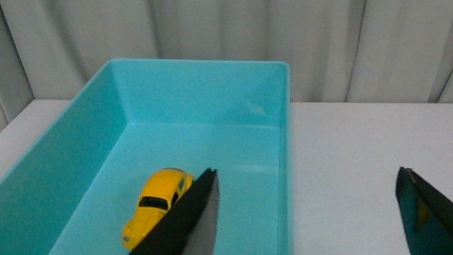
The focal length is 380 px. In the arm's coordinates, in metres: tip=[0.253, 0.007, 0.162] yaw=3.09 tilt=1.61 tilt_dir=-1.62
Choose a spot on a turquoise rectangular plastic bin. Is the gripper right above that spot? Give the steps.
Turquoise rectangular plastic bin: pixel (42, 237)
Spot straight below the gripper: below the image
Gap right in the image ≈ -0.215 m
Gap up in the image ≈ 0.170 m
Image right, in the arm's axes = (cos(yaw), sin(yaw)) = (cos(3.09), sin(3.09)) = (-0.999, 0.052)
Image up, in the arm's axes = (-sin(yaw), cos(yaw)) = (-0.052, -0.999)
Move = gap right × image right + gap up × image up = -0.215 × (-0.999, 0.052) + 0.170 × (-0.052, -0.999) = (0.206, -0.181) m
New position = tip + move = (0.253, 0.007) + (0.206, -0.181) = (0.459, -0.174) m
Distance to move = √(0.206² + (-0.181)²) = 0.274 m
Lined up (within 0.02 m)? 0.274 ≥ 0.02, so no
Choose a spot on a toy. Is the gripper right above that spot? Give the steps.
Toy: pixel (167, 185)
Spot straight below the gripper: below the image
Gap right in the image ≈ -0.108 m
Gap up in the image ≈ 0.222 m
Image right, in the arm's axes = (cos(yaw), sin(yaw)) = (cos(3.09), sin(3.09)) = (-0.999, 0.052)
Image up, in the arm's axes = (-sin(yaw), cos(yaw)) = (-0.052, -0.999)
Move = gap right × image right + gap up × image up = -0.108 × (-0.999, 0.052) + 0.222 × (-0.052, -0.999) = (0.096, -0.227) m
New position = tip + move = (0.253, 0.007) + (0.096, -0.227) = (0.349, -0.220) m
Distance to move = √(0.096² + (-0.227)²) = 0.246 m
Lined up (within 0.02 m)? 0.246 ≥ 0.02, so no
